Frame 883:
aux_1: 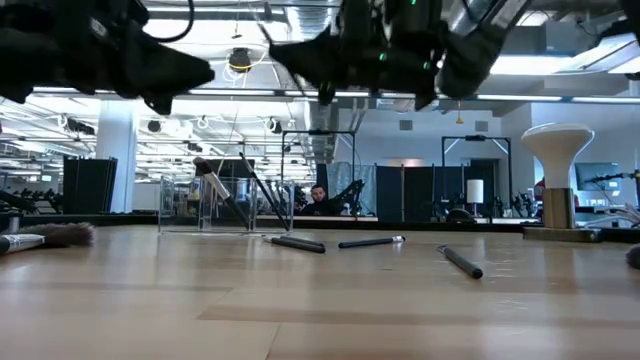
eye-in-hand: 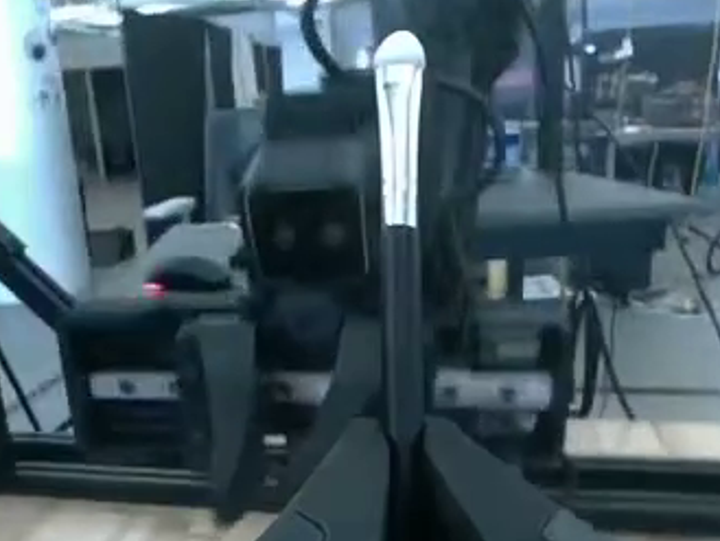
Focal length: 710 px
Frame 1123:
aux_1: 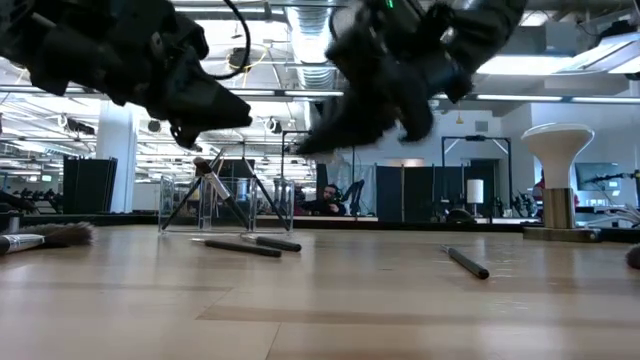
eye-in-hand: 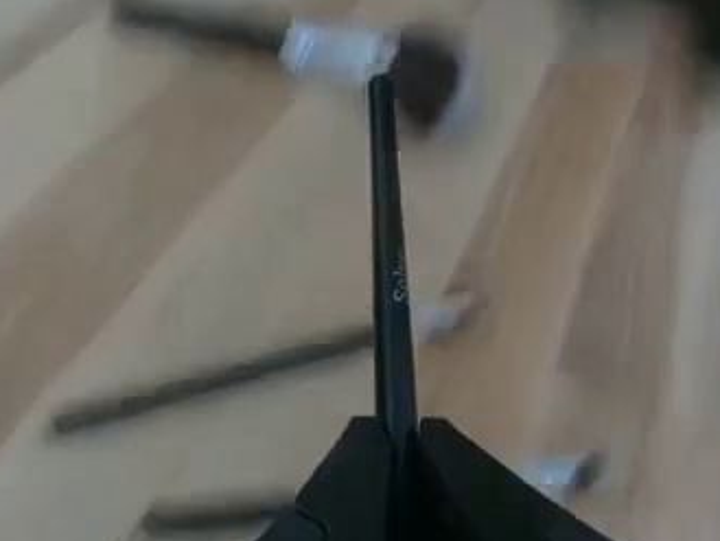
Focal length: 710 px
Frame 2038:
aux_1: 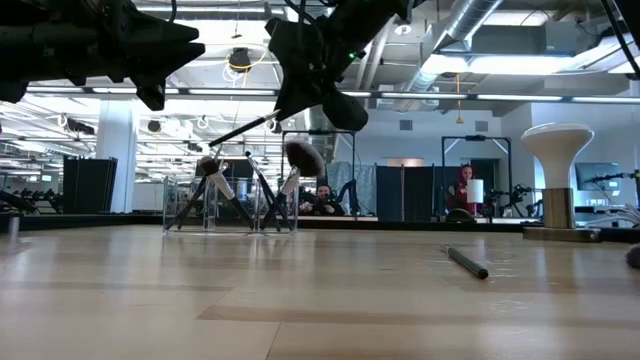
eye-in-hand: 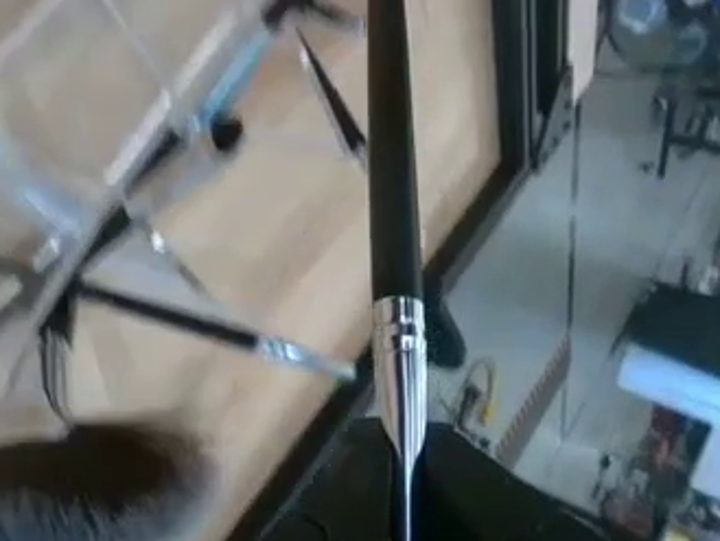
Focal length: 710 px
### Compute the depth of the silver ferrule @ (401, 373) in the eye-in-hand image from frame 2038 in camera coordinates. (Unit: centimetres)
9

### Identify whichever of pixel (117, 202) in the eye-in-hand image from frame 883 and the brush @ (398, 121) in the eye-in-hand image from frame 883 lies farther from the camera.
pixel (117, 202) in the eye-in-hand image from frame 883

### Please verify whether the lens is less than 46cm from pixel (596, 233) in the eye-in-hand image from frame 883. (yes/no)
no

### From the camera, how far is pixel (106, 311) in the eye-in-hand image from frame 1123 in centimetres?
21

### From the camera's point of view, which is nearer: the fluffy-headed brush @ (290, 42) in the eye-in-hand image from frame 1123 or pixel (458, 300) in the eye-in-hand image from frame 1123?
pixel (458, 300) in the eye-in-hand image from frame 1123

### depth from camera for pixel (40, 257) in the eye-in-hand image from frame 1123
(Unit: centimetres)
22

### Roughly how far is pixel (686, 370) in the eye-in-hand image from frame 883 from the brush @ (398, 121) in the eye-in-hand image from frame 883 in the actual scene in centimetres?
306

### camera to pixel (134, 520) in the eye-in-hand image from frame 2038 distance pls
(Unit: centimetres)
11

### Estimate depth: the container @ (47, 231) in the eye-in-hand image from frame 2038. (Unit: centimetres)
23

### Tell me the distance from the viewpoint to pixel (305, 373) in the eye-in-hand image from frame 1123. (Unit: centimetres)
21

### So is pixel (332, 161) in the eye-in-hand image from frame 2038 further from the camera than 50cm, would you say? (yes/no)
no

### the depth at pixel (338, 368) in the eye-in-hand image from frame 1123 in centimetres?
22

